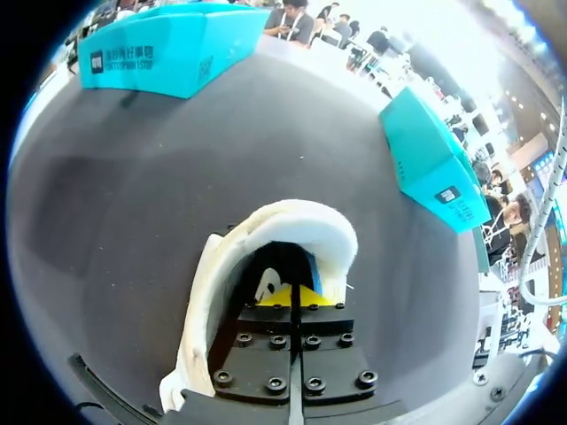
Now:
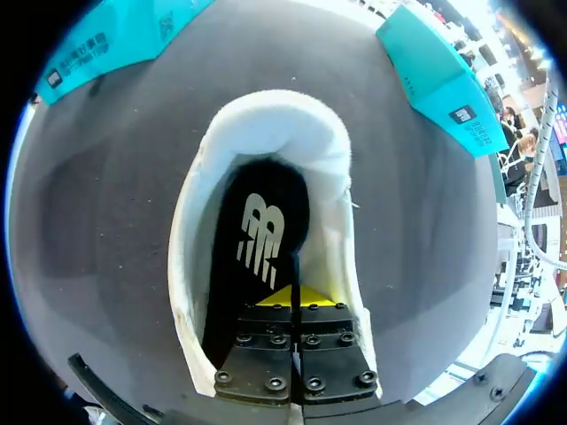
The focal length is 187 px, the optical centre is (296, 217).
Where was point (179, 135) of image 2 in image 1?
[196, 186]
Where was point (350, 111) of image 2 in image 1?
[345, 193]
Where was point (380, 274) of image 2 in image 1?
[357, 340]
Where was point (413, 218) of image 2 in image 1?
[392, 291]
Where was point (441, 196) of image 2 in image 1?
[421, 271]
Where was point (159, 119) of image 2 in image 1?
[181, 164]
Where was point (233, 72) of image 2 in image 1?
[252, 139]
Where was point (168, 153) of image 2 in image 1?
[184, 199]
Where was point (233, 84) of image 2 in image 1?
[250, 152]
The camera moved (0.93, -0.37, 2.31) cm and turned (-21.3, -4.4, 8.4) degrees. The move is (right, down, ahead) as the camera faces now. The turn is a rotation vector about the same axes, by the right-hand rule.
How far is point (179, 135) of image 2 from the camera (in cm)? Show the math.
In image 1: (196, 186)
Lens distortion: too large to triangulate
Estimated depth ≈ 13.7 cm
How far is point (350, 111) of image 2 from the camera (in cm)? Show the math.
In image 1: (345, 193)
Lens distortion: too large to triangulate
Estimated depth ≈ 19.5 cm
